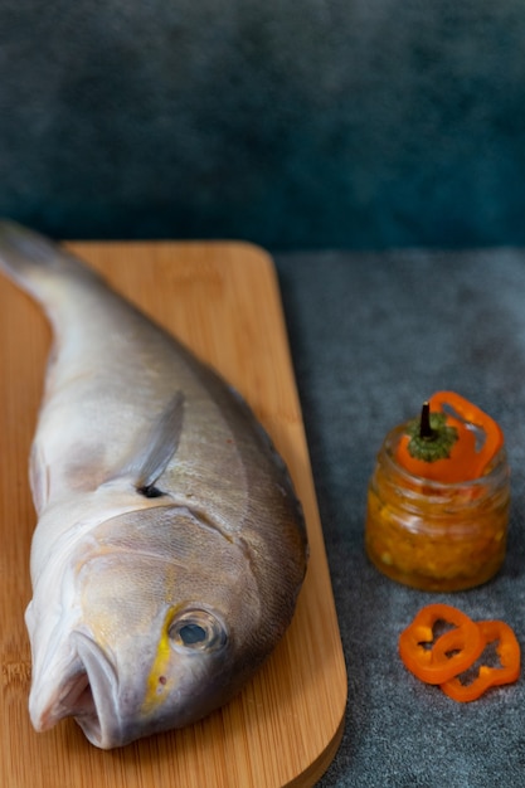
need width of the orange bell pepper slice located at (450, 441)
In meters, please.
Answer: 0.046 meters
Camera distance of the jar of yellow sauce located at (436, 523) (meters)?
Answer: 0.745 meters
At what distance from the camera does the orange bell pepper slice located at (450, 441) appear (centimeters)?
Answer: 73.8 centimeters
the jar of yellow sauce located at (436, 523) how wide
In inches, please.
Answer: 2.5 inches
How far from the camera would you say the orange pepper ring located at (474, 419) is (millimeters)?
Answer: 763 millimeters
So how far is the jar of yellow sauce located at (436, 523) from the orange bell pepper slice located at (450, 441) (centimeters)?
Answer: 3.7 centimeters
